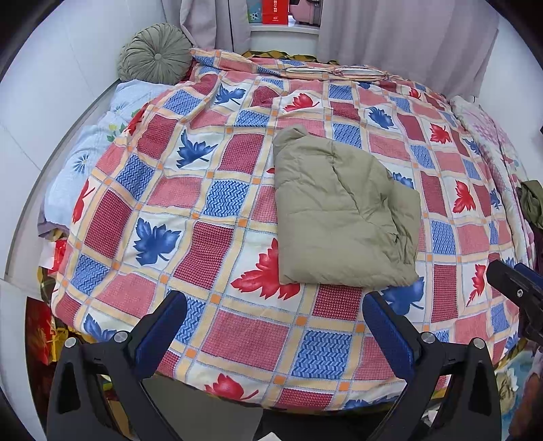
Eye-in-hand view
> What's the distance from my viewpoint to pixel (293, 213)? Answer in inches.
14.6 inches
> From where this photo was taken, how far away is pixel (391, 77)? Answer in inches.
27.4 inches
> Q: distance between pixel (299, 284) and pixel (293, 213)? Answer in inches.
5.6 inches
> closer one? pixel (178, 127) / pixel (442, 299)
Pixel (442, 299)
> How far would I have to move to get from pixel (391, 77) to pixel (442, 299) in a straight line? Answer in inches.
39.1 inches
